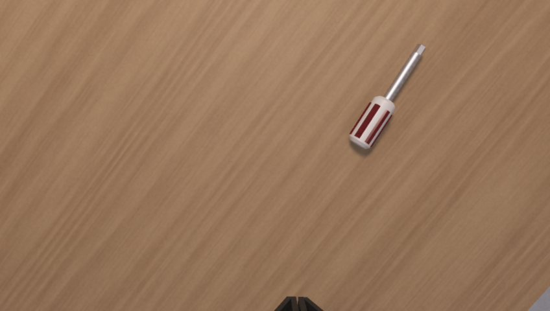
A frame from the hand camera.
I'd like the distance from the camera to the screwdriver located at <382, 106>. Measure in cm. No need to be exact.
33 cm.
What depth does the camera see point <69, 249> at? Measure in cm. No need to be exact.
37 cm.
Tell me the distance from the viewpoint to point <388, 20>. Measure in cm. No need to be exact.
34 cm.
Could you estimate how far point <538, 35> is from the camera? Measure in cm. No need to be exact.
34 cm.
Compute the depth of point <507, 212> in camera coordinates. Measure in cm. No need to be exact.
36 cm.
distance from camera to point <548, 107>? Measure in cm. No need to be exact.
35 cm.
